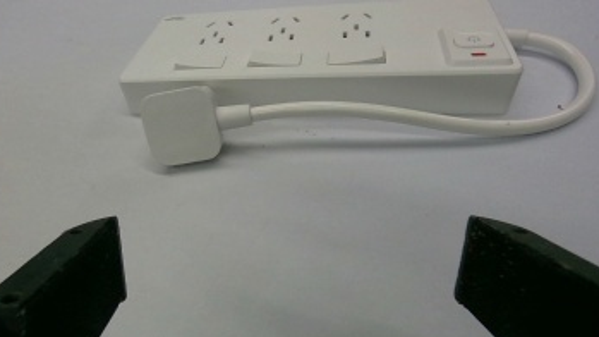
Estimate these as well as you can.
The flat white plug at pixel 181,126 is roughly 4 cm across.
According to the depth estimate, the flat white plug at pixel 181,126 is 18 cm from the camera.
